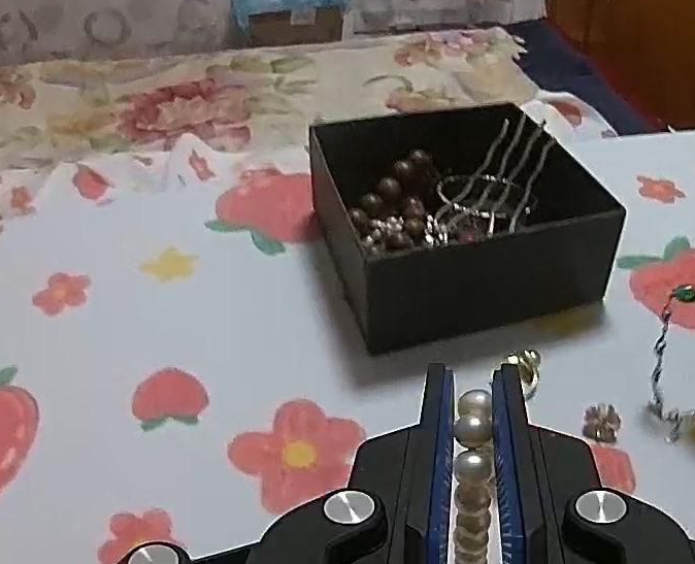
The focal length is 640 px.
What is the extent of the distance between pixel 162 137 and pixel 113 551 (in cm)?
97.8

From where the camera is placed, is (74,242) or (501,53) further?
(501,53)

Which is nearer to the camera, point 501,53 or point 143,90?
point 143,90

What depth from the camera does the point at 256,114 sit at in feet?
3.79

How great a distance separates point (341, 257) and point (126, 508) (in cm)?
15.8

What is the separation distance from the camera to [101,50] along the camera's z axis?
195.5 centimetres

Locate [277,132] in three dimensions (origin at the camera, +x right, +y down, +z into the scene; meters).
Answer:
(-0.128, -0.260, 1.099)

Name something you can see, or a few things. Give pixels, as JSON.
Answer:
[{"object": "pearl necklace", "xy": [474, 516]}, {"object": "small gold ring", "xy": [526, 366]}, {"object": "open black box", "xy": [466, 225]}]

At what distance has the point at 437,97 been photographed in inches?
47.59

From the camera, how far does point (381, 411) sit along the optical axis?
0.27 m

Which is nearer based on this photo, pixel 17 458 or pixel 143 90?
pixel 17 458

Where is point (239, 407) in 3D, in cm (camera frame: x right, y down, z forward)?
(-4.8, 5.5, 27.3)

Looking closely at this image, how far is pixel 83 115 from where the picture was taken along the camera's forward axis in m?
1.16

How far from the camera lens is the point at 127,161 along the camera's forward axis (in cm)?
94.4

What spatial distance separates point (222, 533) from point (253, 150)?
0.88 m

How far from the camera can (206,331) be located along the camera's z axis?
0.31m

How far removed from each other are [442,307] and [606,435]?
92 millimetres

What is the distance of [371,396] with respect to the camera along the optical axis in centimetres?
27.5
